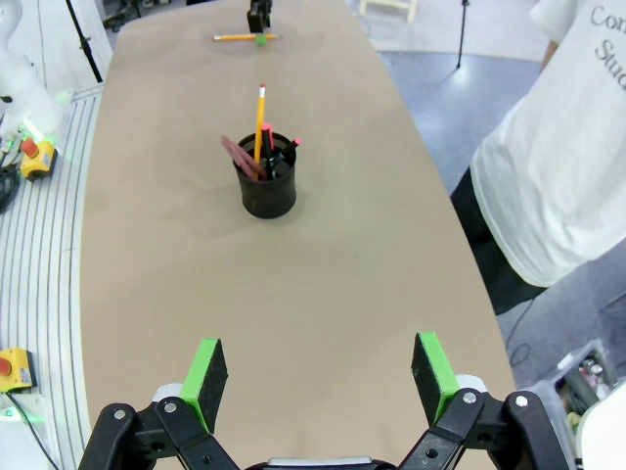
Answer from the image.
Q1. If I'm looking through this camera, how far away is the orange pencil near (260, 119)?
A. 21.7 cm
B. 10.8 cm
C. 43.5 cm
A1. C

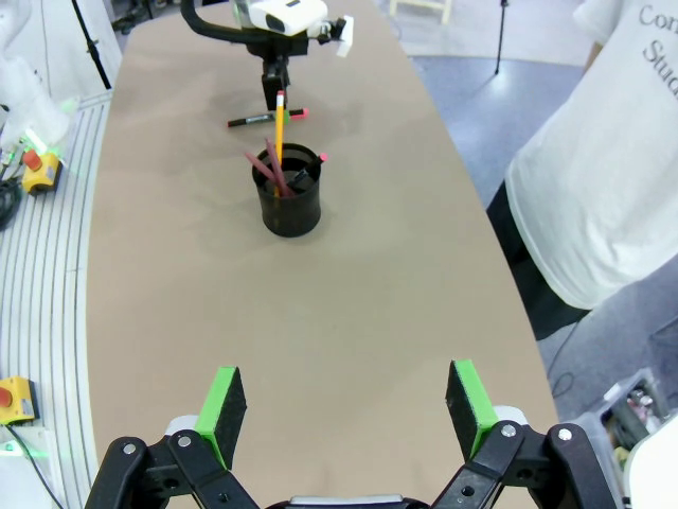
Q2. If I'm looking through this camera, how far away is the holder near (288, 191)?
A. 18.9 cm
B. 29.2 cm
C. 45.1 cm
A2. C

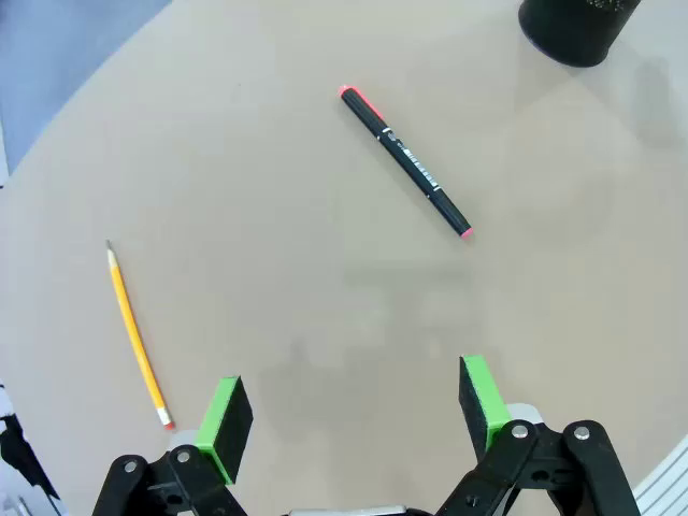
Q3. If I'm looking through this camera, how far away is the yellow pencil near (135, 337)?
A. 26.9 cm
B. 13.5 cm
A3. A

